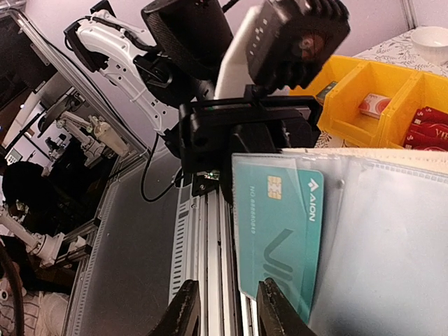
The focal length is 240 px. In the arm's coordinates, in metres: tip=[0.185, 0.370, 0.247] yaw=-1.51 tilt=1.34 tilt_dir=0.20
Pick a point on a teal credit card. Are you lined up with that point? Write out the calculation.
Teal credit card: pixel (281, 225)
Spot straight below the gripper: (325, 333)
Offset right in the picture ≈ 0.026 m, after correcting for the viewing angle (in raw pixels, the point is left of the landing spot)
Offset up in the picture ≈ 0.029 m
Picture right, in the arm's axes = (cos(yaw), sin(yaw)) = (cos(-1.51), sin(-1.51)) = (0.061, -0.998)
Picture up, in the arm's axes = (-sin(yaw), cos(yaw)) = (0.998, 0.061)
Move = offset right × picture right + offset up × picture up = 0.026 × (0.061, -0.998) + 0.029 × (0.998, 0.061) = (0.031, -0.024) m
Target = tip + move = (0.185, 0.370) + (0.031, -0.024) = (0.216, 0.346) m
Length of the move = √(0.031² + (-0.024)²) = 0.039 m
Lined up (within 0.02 m)? 0.039 ≥ 0.02, so no
